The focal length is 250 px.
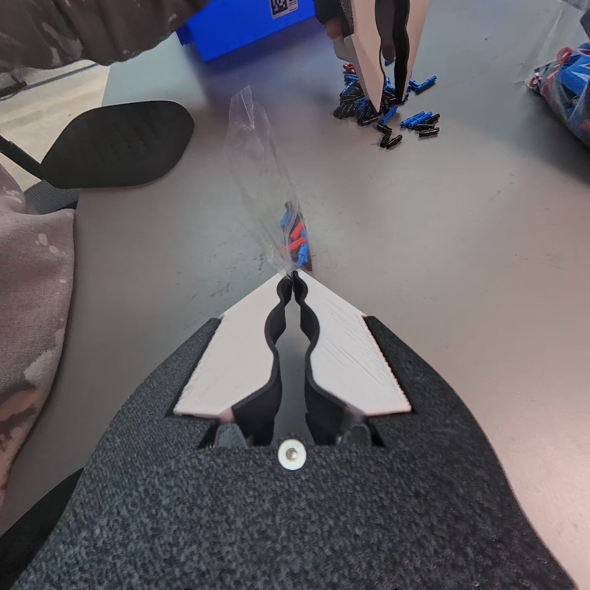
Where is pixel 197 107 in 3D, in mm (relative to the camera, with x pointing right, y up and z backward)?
(-125, 240, -317)

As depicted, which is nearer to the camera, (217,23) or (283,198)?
(283,198)

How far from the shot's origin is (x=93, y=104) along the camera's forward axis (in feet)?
6.307

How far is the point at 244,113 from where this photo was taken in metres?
0.269

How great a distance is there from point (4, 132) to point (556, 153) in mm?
3336

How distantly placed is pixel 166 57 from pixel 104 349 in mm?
469

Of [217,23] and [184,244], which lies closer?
[184,244]

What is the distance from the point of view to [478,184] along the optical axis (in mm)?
196

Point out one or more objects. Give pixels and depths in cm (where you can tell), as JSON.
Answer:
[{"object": "small clear plastic bag", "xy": [261, 191]}, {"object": "blue bin", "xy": [242, 29], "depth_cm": 34.5}]

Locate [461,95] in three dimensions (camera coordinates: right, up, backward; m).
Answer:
(0.162, 0.195, -0.241)

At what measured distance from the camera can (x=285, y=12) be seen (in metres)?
0.348

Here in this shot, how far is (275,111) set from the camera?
284mm

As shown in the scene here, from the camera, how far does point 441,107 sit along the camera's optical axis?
24.0cm

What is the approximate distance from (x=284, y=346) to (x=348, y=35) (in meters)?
0.249

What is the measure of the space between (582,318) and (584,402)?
0.049m

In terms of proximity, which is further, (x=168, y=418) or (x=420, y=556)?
(x=168, y=418)

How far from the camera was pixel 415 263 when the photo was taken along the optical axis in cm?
17.8

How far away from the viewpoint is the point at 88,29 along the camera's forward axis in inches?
9.73
